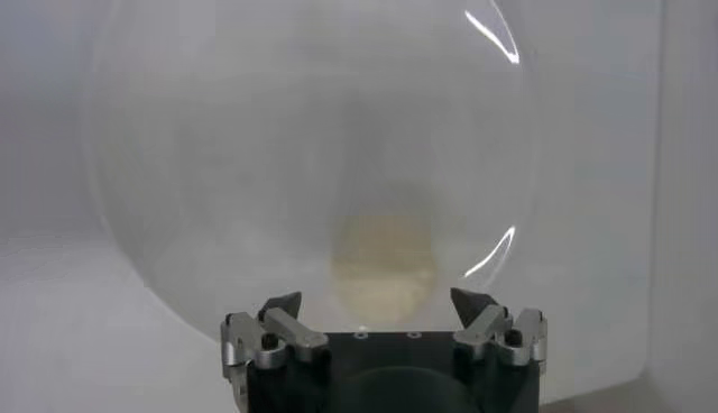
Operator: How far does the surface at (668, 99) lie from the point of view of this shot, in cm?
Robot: Close to 36.4 centimeters.
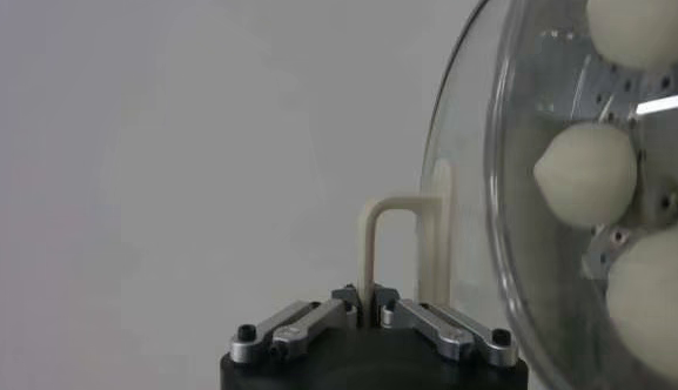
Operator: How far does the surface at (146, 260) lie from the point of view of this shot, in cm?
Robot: Close to 54.6 centimeters.
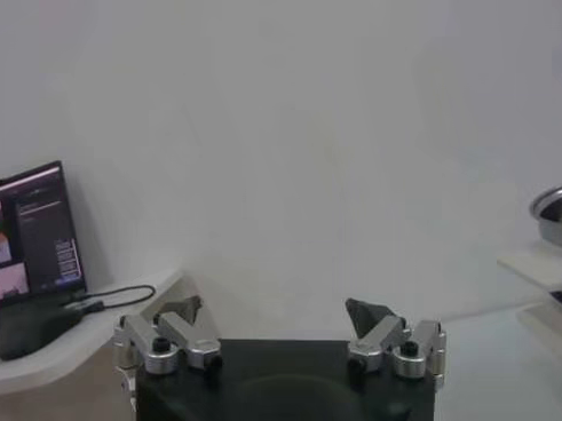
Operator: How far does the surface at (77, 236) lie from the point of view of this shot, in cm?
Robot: Close to 72.3 centimeters.
